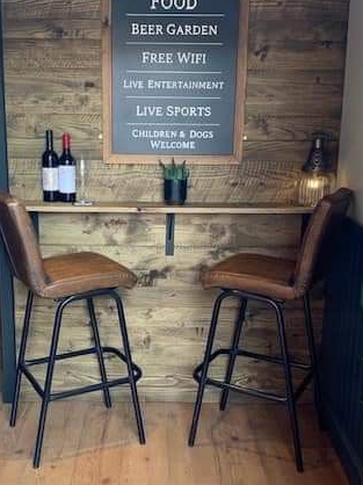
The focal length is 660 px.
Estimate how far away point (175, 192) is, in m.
2.756
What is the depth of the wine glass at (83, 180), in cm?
285.2
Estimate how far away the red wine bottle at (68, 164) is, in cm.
275.2
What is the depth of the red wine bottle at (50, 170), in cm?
277.2
